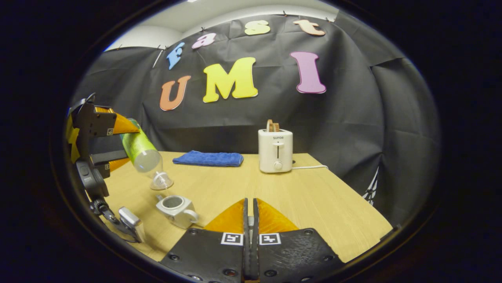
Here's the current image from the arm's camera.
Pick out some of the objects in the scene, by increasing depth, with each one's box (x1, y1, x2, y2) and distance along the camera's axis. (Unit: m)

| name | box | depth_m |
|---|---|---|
| white mug | [156, 195, 199, 229] | 0.156 |
| white toaster | [258, 129, 293, 173] | 0.426 |
| blue towel | [173, 151, 244, 167] | 0.594 |
| yellow letter M | [203, 57, 258, 103] | 0.616 |

